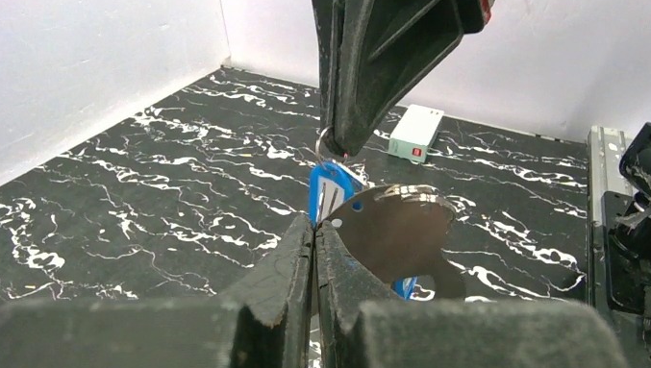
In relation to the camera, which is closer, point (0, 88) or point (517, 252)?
point (517, 252)

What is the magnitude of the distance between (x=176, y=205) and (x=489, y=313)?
0.529 m

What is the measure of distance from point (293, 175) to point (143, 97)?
14.13 inches

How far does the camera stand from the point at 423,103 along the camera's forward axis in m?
0.788

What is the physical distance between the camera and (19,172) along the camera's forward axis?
572 millimetres

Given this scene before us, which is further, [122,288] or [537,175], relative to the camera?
[537,175]

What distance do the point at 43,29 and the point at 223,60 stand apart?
393 mm

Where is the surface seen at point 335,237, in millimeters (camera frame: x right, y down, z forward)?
(3, 16, 121)

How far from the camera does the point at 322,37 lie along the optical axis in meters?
0.163

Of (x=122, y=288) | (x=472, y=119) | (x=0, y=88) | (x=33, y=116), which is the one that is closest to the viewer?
(x=122, y=288)

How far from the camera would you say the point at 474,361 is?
0.031 meters

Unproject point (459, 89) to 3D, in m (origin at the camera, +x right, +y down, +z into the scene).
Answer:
(0.240, -0.169, 0.746)

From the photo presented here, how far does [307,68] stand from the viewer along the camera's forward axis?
2.789 ft

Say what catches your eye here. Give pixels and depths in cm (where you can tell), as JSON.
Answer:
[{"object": "blue-headed key", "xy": [330, 188], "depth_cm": 16.7}, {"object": "keyring", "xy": [321, 146]}]

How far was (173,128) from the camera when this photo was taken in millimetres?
680

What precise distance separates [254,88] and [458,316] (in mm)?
812

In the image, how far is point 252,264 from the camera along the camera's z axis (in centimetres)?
44.6

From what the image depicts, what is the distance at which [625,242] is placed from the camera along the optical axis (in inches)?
17.70
